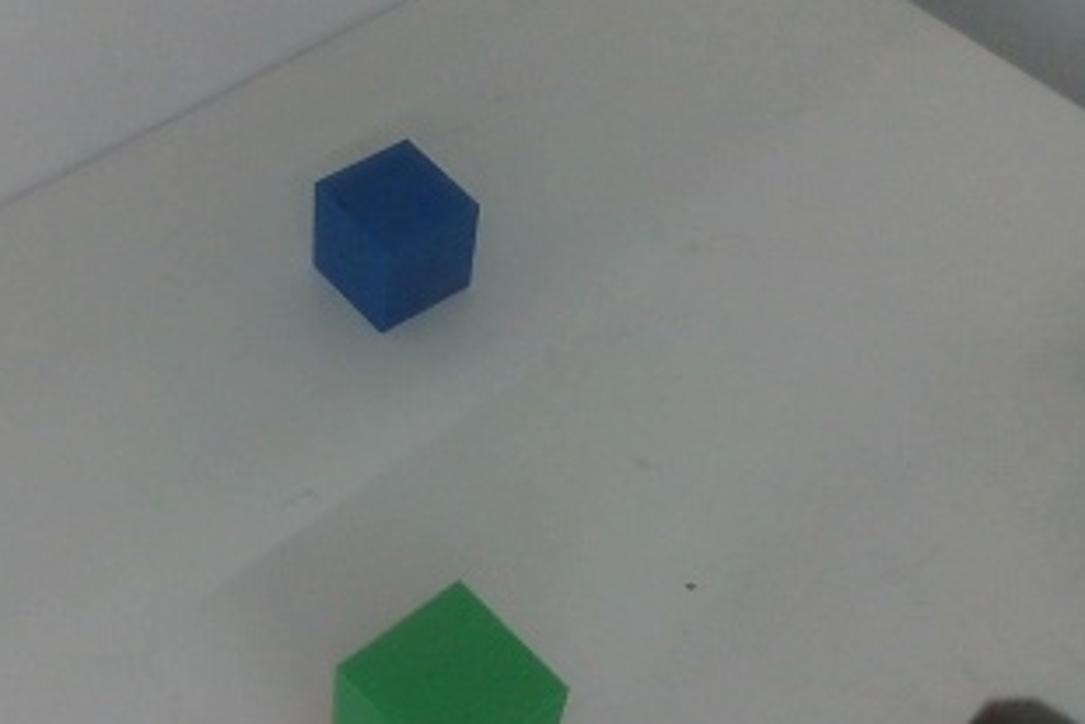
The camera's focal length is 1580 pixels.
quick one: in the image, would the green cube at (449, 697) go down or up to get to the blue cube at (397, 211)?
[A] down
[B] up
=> [B]
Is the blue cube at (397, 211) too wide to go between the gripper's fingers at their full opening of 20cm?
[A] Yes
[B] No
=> [B]
